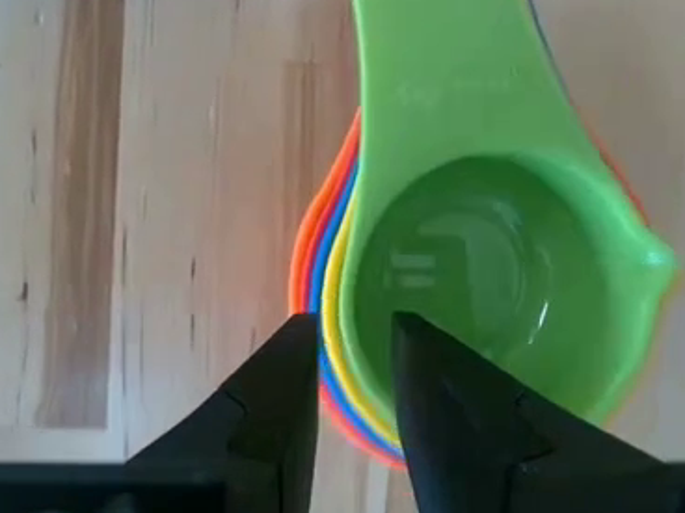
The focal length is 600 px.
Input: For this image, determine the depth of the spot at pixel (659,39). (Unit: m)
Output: 0.194
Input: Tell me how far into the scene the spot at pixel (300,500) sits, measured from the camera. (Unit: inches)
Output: 3.0
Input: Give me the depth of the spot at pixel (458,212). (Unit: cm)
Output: 13.5
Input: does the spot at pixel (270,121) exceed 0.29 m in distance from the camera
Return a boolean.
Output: False
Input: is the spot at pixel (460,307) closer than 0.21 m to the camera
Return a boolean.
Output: True
